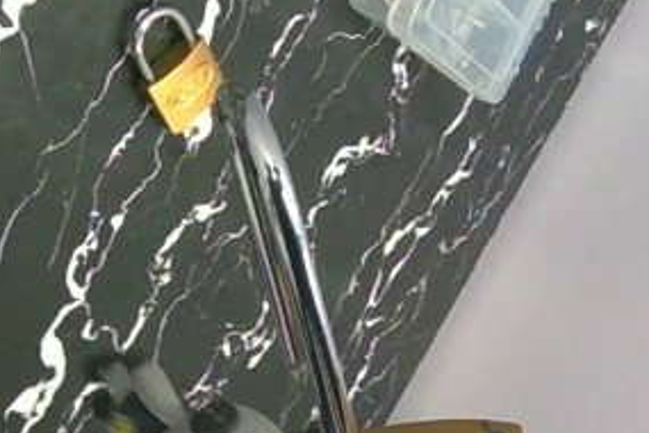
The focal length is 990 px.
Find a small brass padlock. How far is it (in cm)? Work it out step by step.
Location: (183, 76)
Endpoints: (152, 9), (199, 115)
Size in the image = √((199 − 152)² + (115 − 9)²) = 116 px
Physical size ≈ 5.1 cm
Depth = focal length × physical size ÷ size in the image = 990 × 5.1 ÷ 116 = 43.5 cm
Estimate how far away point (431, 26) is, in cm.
53.6
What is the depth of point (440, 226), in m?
0.73
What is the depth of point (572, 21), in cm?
75.2
